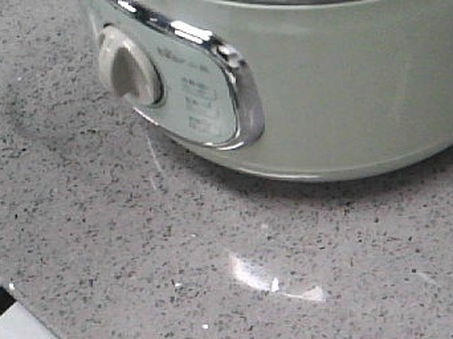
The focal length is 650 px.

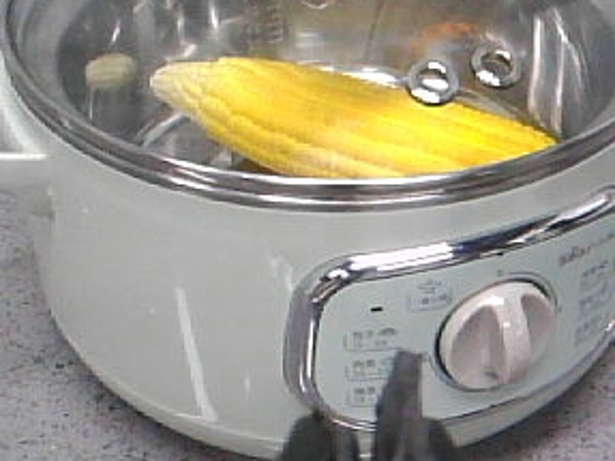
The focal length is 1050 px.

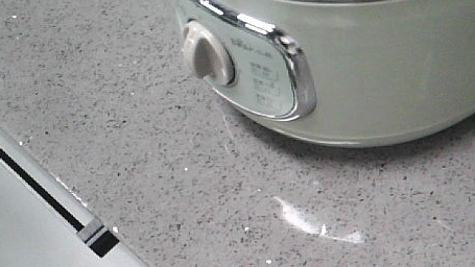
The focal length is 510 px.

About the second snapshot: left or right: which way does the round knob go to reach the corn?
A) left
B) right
A) left
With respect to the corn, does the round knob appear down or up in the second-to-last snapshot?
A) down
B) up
A) down
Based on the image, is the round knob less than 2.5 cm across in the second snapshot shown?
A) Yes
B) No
B) No
